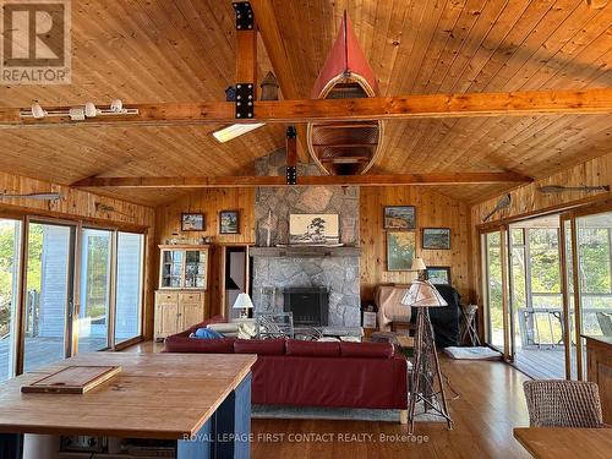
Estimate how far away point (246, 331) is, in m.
5.391
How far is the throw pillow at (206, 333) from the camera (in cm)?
468.0
